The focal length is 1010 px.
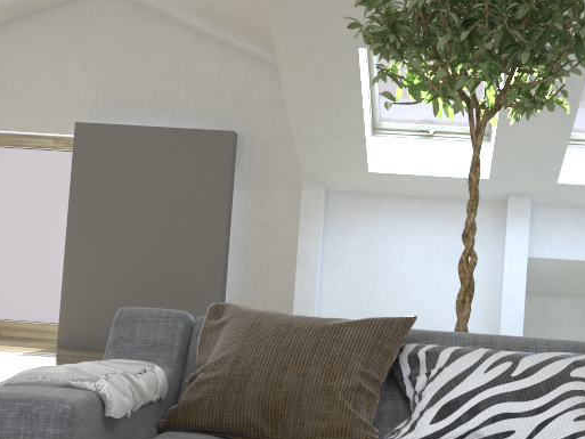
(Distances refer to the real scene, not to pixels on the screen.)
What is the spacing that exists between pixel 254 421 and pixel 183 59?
27.7 ft

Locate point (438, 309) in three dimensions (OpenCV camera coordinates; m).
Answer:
(1.32, 0.82, 9.08)

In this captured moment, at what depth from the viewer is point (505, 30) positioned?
9.23 ft

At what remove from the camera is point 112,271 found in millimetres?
10091

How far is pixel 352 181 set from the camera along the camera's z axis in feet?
29.8

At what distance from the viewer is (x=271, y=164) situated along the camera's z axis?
1026cm

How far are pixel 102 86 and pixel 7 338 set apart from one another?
2799 millimetres

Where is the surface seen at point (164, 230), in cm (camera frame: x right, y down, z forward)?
(-125, 11, 1004)

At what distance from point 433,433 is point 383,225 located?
701cm

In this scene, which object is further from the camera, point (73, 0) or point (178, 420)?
point (73, 0)

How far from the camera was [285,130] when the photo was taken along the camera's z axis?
33.7 feet

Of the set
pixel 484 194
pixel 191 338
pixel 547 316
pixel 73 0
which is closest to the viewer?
pixel 191 338

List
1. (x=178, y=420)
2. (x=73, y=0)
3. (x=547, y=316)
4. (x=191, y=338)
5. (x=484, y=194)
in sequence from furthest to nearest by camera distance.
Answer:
(x=73, y=0)
(x=547, y=316)
(x=484, y=194)
(x=191, y=338)
(x=178, y=420)

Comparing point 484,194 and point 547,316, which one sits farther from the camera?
point 547,316

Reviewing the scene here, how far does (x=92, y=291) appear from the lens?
33.1ft

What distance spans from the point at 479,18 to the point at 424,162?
591cm

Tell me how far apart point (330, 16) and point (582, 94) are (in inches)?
77.8

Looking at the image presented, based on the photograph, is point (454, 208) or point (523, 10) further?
point (454, 208)

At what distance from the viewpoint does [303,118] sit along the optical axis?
322 inches

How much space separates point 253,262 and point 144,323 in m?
7.51

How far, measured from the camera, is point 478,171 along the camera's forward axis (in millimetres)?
3061

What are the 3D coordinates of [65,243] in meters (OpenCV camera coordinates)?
(-2.24, 0.24, 10.18)

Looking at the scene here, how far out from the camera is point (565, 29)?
2.92 metres
